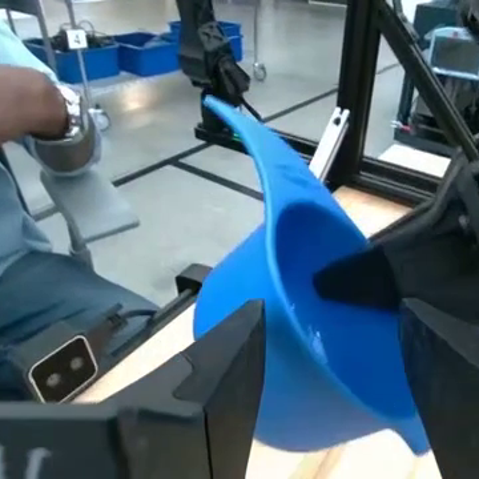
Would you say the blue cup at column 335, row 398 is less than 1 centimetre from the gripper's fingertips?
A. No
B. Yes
A.
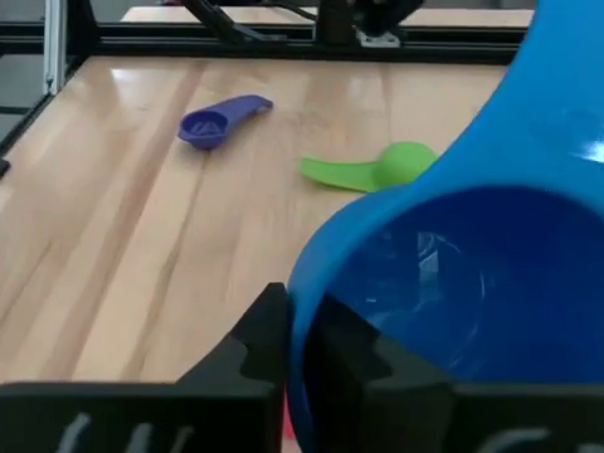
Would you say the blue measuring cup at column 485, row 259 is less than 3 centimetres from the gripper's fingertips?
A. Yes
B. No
B.
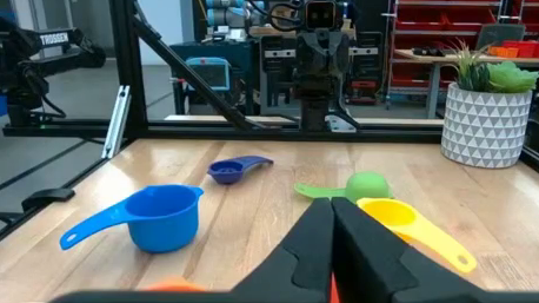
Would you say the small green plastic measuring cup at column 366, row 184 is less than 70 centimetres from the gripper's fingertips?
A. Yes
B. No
A.
